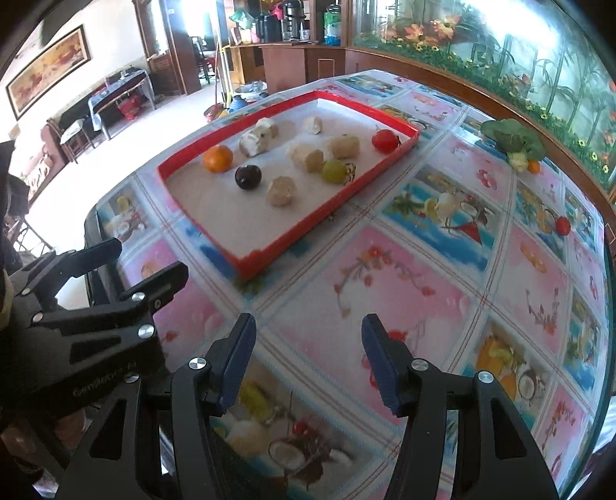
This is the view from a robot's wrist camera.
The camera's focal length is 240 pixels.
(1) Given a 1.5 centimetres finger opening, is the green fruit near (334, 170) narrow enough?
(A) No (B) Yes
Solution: (A)
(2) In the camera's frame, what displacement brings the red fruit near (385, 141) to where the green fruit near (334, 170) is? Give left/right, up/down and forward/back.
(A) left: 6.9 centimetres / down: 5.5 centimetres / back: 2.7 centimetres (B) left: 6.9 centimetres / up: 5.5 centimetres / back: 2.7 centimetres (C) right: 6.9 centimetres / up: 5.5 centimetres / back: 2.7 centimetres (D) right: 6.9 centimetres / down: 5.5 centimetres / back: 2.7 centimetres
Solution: (A)
